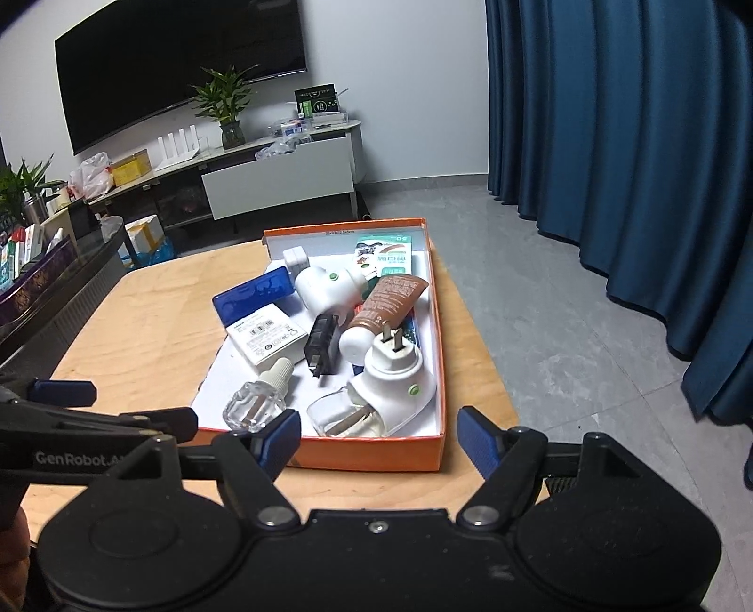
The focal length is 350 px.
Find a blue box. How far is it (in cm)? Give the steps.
Pixel: (254, 292)
Opposite edges: (246, 281), (260, 308)
Size in the image = √((260 - 246)² + (308 - 281)²) = 30 px
Real size ≈ 3.2 cm
Depth = focal length × real size / size in the image = 350 × 3.2 / 30 = 37.3 cm
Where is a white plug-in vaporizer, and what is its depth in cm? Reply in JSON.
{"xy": [391, 382], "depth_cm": 22.5}
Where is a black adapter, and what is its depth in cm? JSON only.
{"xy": [323, 344], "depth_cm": 28.8}
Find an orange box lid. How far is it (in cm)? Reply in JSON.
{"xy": [372, 452], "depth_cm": 20.9}
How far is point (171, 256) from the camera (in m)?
1.357
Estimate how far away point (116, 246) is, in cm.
61.3
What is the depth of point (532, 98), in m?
1.080
